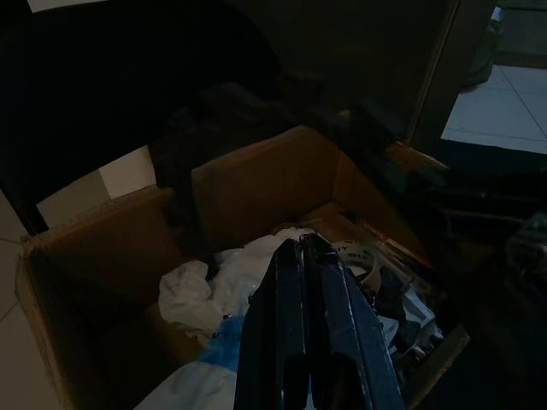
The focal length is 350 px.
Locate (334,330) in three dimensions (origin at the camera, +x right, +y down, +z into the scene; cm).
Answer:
(1.1, 2.5, 6.9)

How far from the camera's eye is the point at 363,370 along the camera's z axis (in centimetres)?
6.3

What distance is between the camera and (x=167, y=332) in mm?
441

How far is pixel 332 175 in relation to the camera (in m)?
0.604

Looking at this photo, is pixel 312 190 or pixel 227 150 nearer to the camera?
pixel 227 150

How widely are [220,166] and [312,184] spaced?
7.62 inches

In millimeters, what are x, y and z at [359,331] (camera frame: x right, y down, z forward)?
(16, 26, 70)

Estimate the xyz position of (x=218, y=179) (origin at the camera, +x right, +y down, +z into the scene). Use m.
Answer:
(-0.074, -0.030, 0.438)

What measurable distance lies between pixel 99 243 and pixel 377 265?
0.307 metres

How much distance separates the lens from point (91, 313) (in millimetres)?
414

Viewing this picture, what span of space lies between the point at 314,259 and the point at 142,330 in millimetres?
423

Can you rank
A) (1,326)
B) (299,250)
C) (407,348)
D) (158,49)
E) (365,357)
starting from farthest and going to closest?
(1,326) → (158,49) → (407,348) → (299,250) → (365,357)

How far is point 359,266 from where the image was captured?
1.326ft

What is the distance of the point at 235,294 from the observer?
0.370 metres

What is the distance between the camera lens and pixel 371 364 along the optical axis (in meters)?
0.065

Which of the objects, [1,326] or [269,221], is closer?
[269,221]

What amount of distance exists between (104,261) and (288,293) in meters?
0.372

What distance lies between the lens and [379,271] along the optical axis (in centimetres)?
40.8

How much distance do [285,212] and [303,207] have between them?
4.3 centimetres

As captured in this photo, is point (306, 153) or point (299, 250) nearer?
point (299, 250)

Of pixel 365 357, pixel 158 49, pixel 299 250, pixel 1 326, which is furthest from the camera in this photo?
pixel 1 326

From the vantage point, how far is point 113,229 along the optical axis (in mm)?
377

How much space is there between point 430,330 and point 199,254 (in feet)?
0.986
